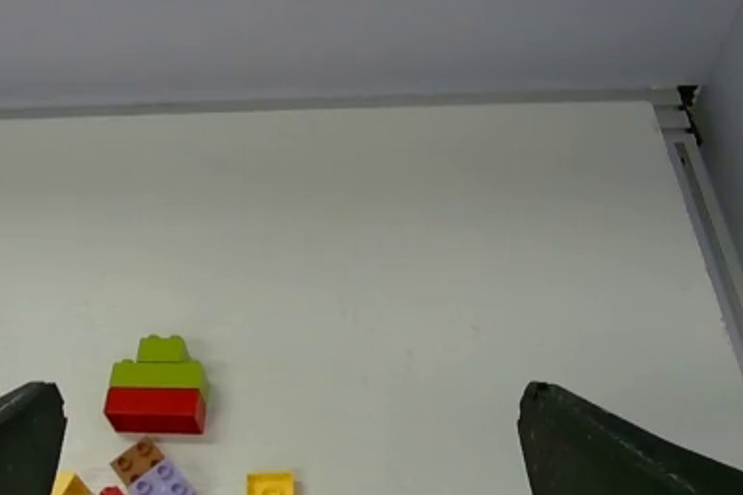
The yellow brick at <268, 490> sits 49.5 centimeters from the camera.
Relative to my fingers, the yellow brick at <268, 490> is on my left.
